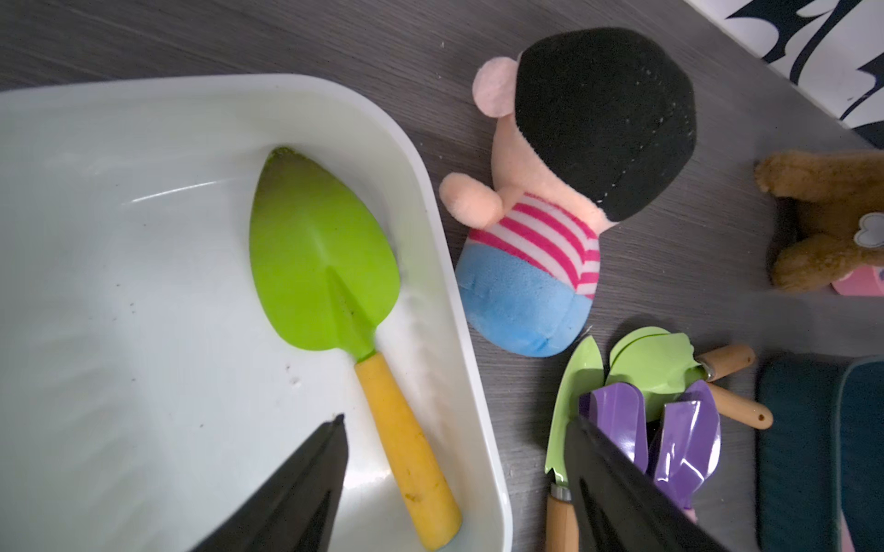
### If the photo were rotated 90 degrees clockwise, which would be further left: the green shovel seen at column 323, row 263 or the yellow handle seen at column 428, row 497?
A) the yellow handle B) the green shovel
A)

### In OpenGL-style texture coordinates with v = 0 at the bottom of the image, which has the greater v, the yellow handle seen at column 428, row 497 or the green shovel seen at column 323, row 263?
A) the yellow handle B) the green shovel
B)

